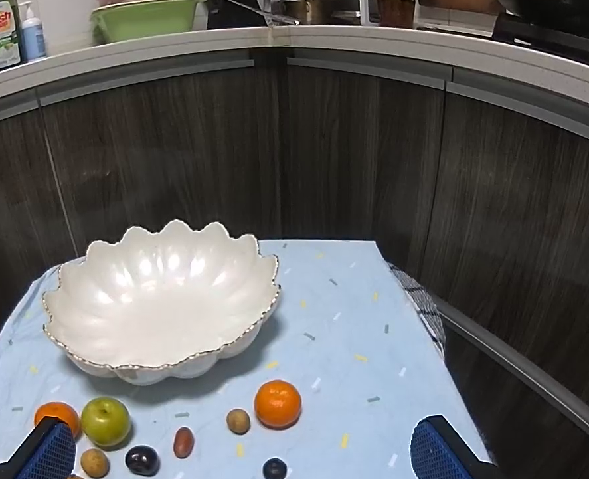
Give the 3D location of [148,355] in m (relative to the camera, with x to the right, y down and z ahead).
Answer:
(-0.161, 0.127, 0.421)

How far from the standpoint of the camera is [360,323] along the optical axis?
1.586 ft

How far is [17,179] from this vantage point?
53.9 centimetres

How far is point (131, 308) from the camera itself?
496 mm

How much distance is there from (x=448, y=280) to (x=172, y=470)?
0.456 metres

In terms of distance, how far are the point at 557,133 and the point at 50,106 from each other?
0.687 metres

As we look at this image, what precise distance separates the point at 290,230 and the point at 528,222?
1.786 ft

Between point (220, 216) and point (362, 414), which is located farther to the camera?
point (220, 216)

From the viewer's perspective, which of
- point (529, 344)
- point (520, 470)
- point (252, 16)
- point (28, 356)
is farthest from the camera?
point (252, 16)

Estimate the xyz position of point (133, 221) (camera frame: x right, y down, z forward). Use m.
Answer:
(-0.288, -0.038, 0.702)

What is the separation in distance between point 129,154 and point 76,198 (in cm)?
11.7

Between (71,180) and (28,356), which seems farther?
(71,180)

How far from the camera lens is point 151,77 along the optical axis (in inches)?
24.44

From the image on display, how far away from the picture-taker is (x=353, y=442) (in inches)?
13.31

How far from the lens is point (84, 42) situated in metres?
0.943

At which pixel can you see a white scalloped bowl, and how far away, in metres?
[162,307], 0.502 metres

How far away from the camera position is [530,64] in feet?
1.186

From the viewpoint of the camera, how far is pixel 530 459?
497mm
